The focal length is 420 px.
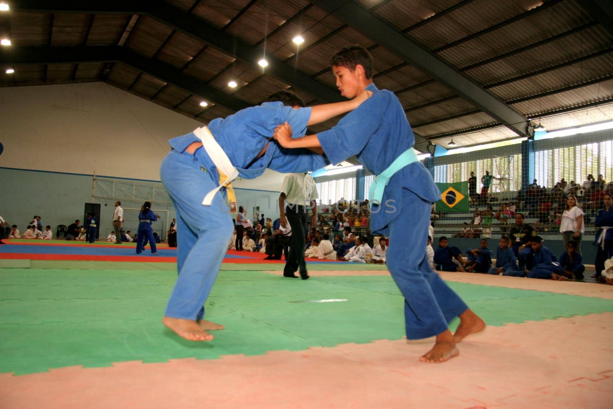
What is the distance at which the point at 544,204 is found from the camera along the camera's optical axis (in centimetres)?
1296

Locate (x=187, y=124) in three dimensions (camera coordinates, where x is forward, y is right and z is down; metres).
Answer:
(24.72, -7.00, -4.72)

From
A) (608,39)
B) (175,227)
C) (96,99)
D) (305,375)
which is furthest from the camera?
(96,99)

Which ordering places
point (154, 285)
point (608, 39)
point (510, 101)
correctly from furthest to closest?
point (510, 101) → point (608, 39) → point (154, 285)

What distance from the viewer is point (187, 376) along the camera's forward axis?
5.24ft

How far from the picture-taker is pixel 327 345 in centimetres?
220

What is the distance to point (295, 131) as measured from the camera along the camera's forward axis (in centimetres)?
219

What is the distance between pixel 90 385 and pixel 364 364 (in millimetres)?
1080

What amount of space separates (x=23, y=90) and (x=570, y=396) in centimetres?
2524

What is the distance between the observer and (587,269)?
1120cm

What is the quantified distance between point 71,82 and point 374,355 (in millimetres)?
24420

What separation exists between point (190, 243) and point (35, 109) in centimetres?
2337

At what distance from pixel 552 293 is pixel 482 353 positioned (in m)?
3.50

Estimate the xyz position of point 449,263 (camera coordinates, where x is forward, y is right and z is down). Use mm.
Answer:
(9422, 3210, 1320)

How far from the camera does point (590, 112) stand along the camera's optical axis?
48.4ft

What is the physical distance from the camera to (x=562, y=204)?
40.3 feet

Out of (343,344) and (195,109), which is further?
(195,109)

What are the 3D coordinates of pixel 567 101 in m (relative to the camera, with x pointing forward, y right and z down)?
(14.59, 9.06, -3.57)

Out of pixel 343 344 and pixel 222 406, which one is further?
pixel 343 344

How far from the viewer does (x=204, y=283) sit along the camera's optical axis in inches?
77.7

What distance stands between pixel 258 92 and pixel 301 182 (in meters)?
14.3

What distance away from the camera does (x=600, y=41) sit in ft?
38.1

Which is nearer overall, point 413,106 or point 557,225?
point 557,225
